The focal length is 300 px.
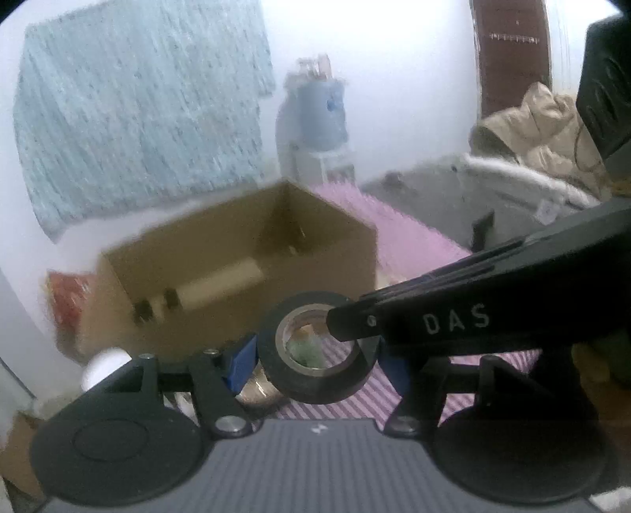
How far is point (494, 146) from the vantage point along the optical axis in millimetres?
677

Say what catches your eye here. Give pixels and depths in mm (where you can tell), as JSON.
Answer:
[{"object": "beige jacket", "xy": [544, 130], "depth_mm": 544}, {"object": "water dispenser", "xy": [320, 118]}, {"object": "open cardboard box", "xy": [237, 268], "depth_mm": 464}, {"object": "black tape roll", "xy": [276, 347], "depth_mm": 128}, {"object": "pink striped cloth", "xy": [375, 395], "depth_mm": 254}]

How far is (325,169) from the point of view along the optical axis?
4.837 ft

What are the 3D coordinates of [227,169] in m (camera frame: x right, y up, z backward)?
(-0.464, 0.506, -1.435)

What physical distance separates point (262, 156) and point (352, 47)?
90.3cm

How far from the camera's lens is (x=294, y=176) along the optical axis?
164.9cm

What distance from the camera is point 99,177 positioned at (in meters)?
1.060

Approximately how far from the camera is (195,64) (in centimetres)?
109.0

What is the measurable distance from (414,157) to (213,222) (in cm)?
204.1

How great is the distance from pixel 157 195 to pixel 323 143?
885 millimetres

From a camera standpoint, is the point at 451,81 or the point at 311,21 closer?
the point at 311,21

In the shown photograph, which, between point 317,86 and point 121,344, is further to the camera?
point 317,86

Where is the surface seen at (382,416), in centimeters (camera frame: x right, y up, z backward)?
(5.8, -13.1, -23.5)

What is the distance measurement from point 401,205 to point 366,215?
115.1 cm

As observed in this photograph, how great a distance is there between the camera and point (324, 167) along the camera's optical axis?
146.5cm

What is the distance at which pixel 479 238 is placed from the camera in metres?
0.796

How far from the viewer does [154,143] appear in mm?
1162

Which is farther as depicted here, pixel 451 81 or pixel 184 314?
pixel 451 81
